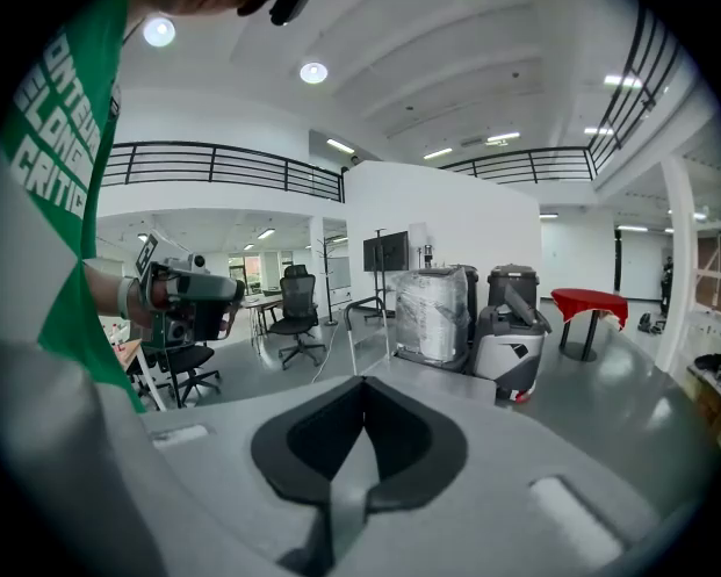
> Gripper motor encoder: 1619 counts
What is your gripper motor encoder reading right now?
My gripper motor encoder reads 1619 counts.
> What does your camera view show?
It shows a fisheye view of a bright, open indoor workspace with a person holding a device, office chairs, several machines and a covered table.
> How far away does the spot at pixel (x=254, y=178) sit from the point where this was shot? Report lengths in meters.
2.87
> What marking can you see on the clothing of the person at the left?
It has large white capital letters printed on it.
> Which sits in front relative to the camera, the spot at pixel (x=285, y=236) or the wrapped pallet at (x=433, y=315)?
wrapped pallet at (x=433, y=315)
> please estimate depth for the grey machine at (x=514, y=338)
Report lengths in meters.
1.01
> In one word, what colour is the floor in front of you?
Grey
